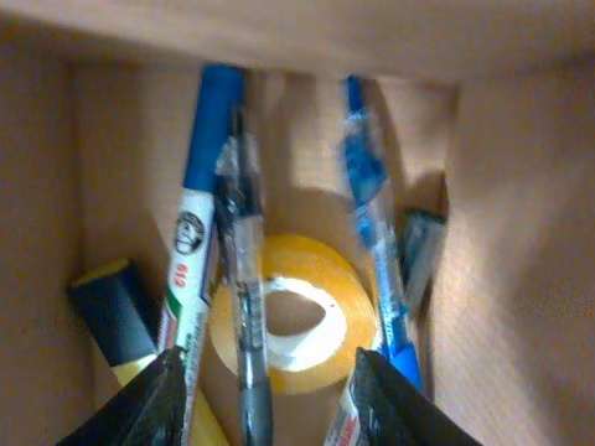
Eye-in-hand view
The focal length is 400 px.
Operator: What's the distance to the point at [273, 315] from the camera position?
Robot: around 15.3 centimeters
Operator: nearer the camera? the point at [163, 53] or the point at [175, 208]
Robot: the point at [163, 53]
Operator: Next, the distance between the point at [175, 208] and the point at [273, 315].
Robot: around 5.4 centimeters
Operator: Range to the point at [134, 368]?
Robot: around 14.0 centimeters
